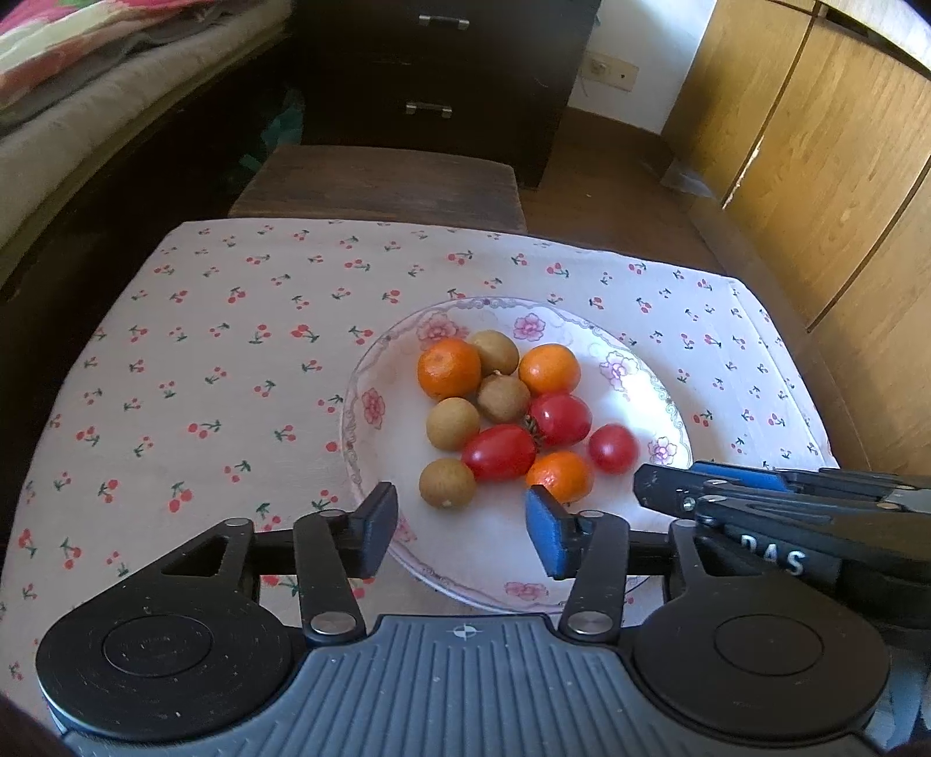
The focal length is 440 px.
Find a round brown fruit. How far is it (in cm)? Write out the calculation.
Position in the image: (447, 484)
Edges: (419, 483), (476, 483)
Span in the image = 476 - 419 = 57 px
Physical span ≈ 2.6 cm
Depth = focal length · physical span / span in the image = 440 · 2.6 / 57 = 20.1 cm
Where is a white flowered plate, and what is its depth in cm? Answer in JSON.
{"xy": [476, 553], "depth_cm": 19.2}
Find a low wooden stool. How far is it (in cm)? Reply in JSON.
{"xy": [305, 180], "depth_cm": 37.3}
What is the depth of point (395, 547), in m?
0.163
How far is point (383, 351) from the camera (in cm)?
22.6
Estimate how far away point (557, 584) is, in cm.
18.2
